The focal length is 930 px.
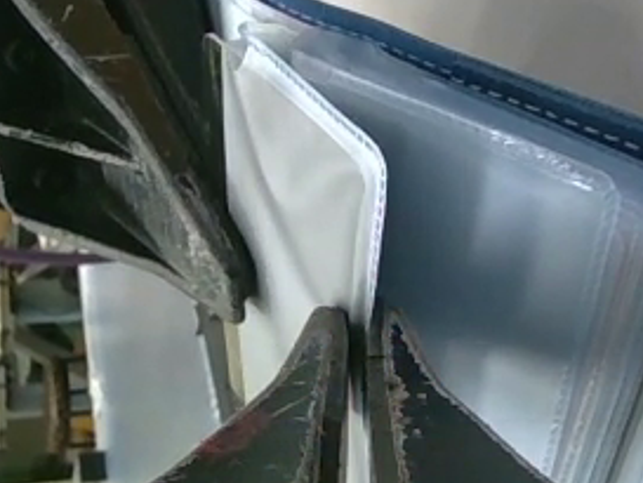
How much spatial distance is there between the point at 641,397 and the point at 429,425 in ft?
0.170

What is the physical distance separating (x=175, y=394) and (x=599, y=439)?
0.467 m

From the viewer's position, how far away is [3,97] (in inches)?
8.20

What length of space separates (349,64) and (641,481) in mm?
78

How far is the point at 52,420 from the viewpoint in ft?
10.420

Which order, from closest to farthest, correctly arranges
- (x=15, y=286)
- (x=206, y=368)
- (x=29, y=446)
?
1. (x=206, y=368)
2. (x=15, y=286)
3. (x=29, y=446)

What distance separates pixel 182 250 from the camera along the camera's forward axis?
0.601 feet

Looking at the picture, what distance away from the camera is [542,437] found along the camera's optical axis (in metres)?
0.144

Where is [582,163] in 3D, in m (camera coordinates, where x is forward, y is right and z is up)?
(0.124, 0.036, 0.011)

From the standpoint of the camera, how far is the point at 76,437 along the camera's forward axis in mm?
3410

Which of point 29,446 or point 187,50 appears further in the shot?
point 29,446

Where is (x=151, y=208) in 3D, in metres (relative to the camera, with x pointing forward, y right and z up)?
(0.188, -0.034, 0.007)

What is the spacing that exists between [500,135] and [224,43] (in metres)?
0.063

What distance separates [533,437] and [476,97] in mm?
54

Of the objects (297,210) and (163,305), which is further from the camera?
(163,305)

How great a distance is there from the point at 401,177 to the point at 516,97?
0.022m

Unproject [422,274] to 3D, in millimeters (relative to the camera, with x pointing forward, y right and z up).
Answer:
(146, 16, -5)

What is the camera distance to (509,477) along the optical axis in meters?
0.082

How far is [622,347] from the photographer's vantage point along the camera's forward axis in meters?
0.130

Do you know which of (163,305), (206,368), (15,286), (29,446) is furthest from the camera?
(29,446)

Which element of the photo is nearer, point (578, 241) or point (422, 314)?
point (578, 241)

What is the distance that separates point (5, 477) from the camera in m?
3.592

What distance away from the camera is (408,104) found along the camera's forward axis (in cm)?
13.6
